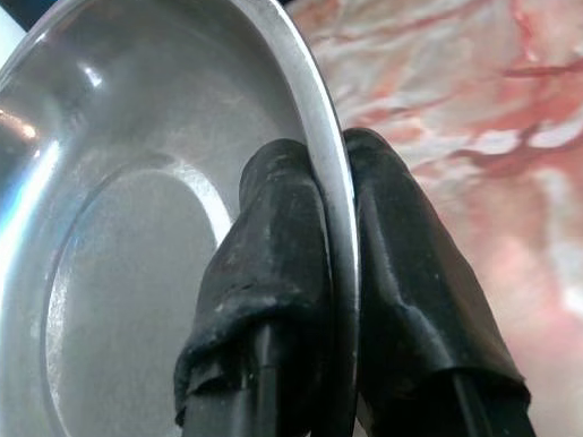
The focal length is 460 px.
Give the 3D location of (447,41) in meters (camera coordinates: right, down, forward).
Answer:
(0.132, -0.150, 0.379)

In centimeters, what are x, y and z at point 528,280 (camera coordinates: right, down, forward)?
(10.1, 2.7, 19.2)

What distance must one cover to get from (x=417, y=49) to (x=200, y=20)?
0.322 m

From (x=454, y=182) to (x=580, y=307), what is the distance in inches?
4.08

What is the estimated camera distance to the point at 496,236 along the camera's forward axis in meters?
0.217

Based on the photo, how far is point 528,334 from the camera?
0.578ft

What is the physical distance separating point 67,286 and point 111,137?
0.061 meters

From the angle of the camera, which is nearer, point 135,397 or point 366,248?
point 366,248

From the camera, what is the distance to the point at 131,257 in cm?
15.7

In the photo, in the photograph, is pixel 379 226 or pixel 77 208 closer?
pixel 379 226

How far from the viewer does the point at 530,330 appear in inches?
6.96

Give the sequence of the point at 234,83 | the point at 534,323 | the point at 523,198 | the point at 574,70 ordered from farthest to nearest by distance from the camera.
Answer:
1. the point at 574,70
2. the point at 523,198
3. the point at 534,323
4. the point at 234,83

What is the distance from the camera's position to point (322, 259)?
0.200 feet

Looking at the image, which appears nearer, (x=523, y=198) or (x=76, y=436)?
(x=76, y=436)

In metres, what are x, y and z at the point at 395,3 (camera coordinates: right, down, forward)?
(0.119, -0.247, 0.515)

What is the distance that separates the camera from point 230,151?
5.27 inches

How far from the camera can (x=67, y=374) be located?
0.540ft

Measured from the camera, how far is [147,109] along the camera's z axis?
0.163m

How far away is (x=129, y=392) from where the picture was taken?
0.460ft

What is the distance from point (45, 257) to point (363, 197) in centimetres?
16.9

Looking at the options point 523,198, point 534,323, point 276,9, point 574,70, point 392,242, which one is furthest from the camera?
point 574,70

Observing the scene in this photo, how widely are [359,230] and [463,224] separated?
185 mm

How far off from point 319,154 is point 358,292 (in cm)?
2.3
